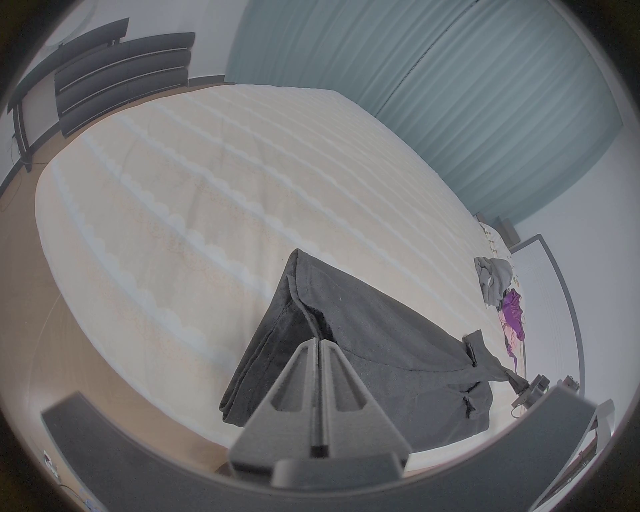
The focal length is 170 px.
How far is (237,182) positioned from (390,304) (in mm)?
274

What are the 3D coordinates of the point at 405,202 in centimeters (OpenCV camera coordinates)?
(23.2, -14.6, 42.7)

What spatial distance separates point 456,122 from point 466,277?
1.31 meters

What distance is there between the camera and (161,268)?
5.03 inches

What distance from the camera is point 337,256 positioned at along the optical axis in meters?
0.23

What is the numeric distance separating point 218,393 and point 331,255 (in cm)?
19.6

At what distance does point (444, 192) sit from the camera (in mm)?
809

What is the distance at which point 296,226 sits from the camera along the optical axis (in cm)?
22.4

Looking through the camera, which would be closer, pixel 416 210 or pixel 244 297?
pixel 244 297

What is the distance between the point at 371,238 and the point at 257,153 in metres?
0.24

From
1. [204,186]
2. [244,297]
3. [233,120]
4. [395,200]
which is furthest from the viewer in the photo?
[395,200]

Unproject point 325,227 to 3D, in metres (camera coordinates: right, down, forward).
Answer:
(0.009, -0.041, 0.248)

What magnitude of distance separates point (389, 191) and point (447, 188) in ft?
2.93

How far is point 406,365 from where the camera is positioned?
0.659ft

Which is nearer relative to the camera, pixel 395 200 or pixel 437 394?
pixel 437 394

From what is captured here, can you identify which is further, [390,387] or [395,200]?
[395,200]

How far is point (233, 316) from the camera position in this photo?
0.15 metres

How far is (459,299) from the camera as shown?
35.9 cm

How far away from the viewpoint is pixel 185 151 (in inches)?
7.51

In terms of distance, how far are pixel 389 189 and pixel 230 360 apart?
46.7 cm

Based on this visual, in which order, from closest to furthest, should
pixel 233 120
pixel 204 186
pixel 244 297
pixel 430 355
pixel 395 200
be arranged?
pixel 244 297, pixel 204 186, pixel 430 355, pixel 233 120, pixel 395 200

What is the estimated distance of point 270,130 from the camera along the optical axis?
0.999 feet

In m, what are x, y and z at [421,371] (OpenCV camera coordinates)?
(0.154, 0.173, 0.208)
